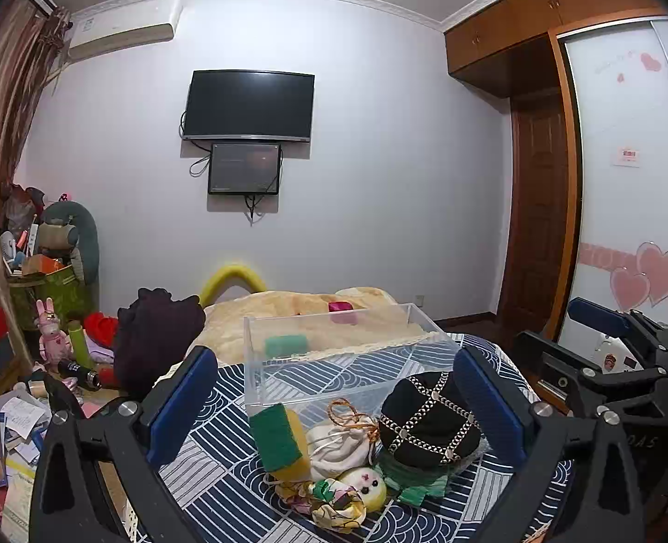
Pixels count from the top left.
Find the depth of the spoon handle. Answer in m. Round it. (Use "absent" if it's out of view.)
absent
Any white cloth drawstring pouch in view? Answer yes or no.
yes
From this vantage point, how far off is pixel 111,379 in m? Round it.
0.6 metres
